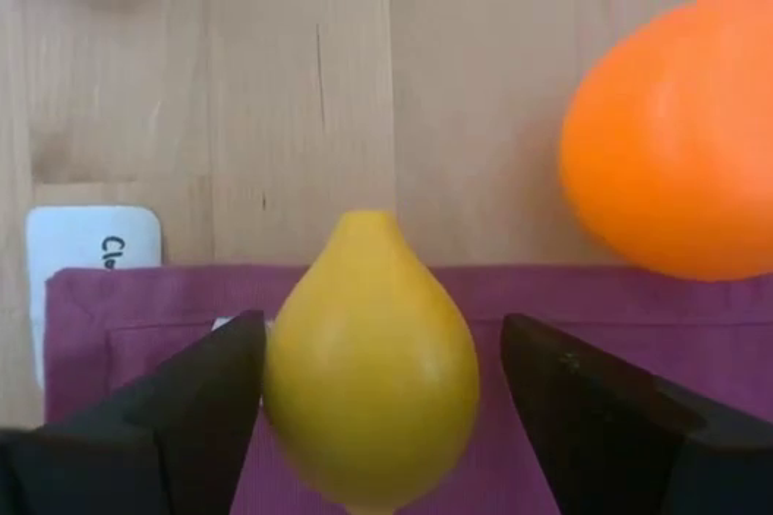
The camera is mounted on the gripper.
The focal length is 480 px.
To center on the orange at 688,141, the arm must translate right.
The up/down offset of the orange at 688,141 from the tool axis, in the gripper frame, is 4.7 centimeters up.
From where the picture was taken, the orange at 688,141 is about 7.9 centimeters away.
